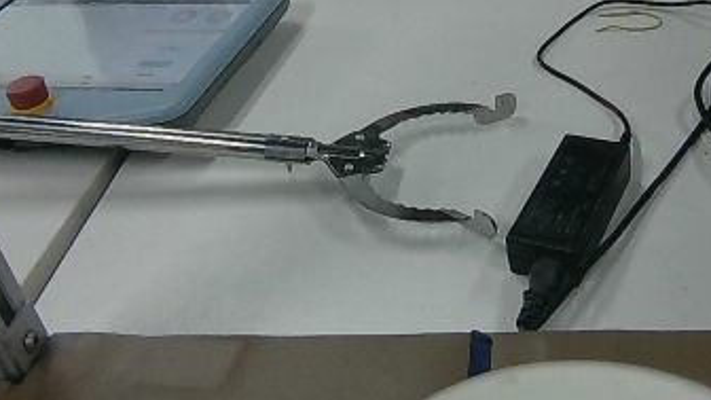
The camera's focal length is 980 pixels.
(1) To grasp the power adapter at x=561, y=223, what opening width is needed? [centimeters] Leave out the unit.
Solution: 4.8
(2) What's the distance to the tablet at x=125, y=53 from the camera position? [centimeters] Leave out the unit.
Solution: 80.5
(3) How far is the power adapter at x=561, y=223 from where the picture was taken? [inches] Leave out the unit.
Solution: 22.8
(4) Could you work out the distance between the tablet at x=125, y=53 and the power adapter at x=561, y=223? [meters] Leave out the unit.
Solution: 0.423
